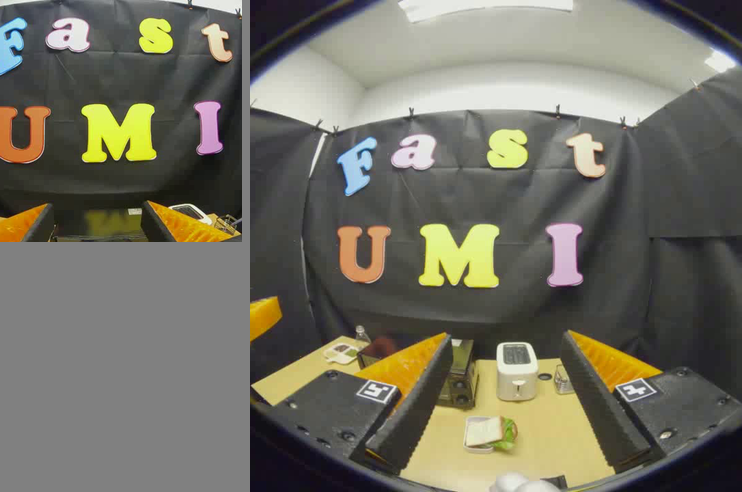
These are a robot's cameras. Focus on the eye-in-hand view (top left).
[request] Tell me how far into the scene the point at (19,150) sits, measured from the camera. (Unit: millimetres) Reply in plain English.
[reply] I'd say 800 millimetres.
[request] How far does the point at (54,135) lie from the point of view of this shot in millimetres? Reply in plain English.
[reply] Roughly 833 millimetres.
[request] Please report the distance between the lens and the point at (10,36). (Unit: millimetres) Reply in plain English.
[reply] Around 838 millimetres.
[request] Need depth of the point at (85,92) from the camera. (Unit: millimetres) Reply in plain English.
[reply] It's 878 millimetres away.
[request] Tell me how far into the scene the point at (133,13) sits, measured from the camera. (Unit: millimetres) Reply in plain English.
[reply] The depth is 932 millimetres.
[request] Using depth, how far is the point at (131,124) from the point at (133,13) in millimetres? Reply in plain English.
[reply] Best guess: 672 millimetres.
